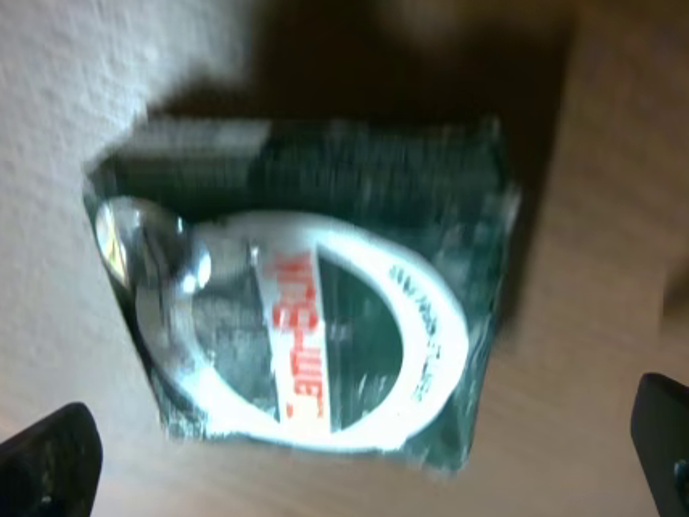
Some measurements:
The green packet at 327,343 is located 23 millimetres from the end effector's fingertips.
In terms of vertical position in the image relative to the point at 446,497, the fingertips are further up.
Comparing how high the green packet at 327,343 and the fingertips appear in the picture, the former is higher.
